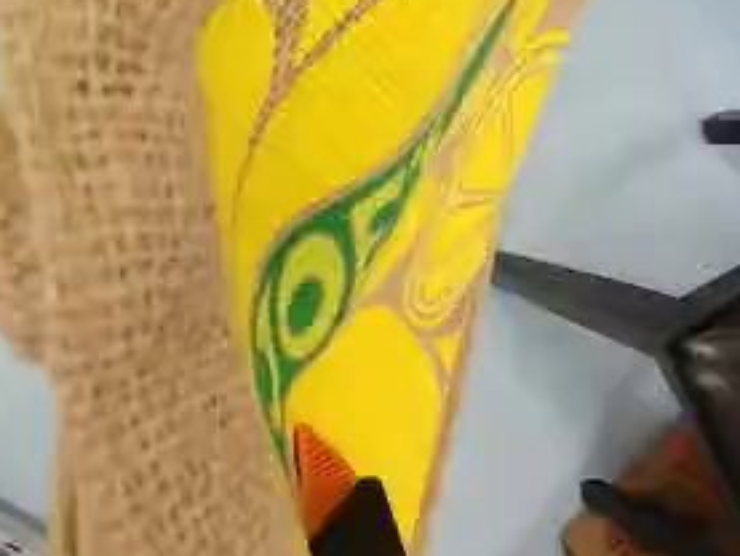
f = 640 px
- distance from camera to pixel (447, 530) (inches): 38
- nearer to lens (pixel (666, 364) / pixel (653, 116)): pixel (666, 364)
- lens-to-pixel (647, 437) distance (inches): 41
